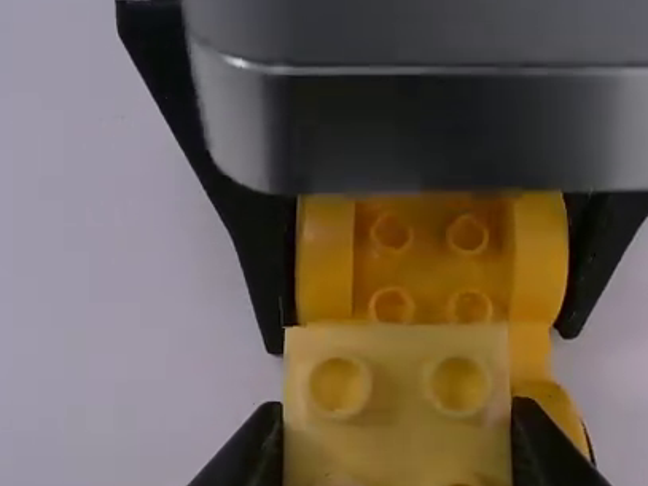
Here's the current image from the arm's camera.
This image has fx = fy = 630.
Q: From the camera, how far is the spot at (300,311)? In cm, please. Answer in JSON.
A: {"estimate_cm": 13.3}
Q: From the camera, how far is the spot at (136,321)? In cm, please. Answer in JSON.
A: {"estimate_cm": 15.4}
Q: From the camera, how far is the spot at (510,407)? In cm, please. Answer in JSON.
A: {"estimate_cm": 9.0}
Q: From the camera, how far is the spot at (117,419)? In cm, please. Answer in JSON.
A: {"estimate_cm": 14.7}
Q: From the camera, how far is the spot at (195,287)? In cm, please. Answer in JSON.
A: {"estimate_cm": 15.5}
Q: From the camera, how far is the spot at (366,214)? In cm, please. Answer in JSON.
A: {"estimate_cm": 13.3}
